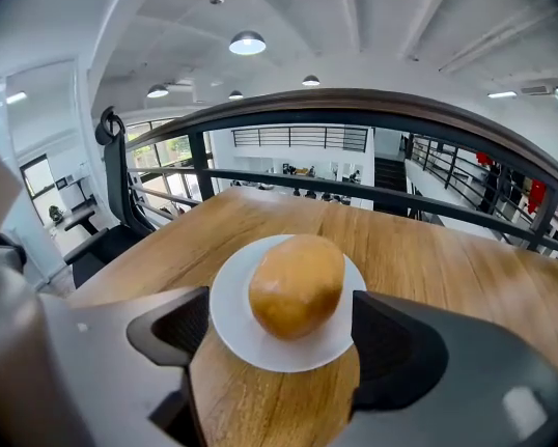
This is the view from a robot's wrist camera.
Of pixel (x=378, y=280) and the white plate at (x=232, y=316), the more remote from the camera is pixel (x=378, y=280).
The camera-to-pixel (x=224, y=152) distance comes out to five hundred seventy-seven centimetres.
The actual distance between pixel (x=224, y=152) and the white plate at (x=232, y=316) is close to six hundred seventy-one centimetres.
